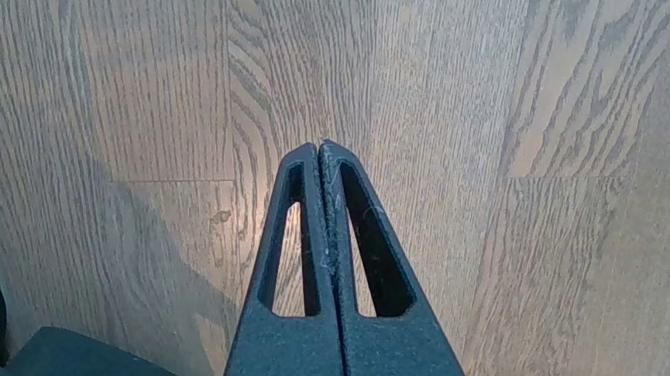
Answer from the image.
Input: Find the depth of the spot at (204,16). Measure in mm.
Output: 402 millimetres.
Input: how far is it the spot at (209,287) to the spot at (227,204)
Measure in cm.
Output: 10.0 centimetres.
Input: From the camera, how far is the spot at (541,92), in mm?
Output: 455 millimetres.
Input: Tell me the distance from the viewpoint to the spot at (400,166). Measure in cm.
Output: 47.2 centimetres.
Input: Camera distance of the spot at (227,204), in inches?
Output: 18.7 inches.
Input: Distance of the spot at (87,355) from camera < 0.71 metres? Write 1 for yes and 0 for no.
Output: 1
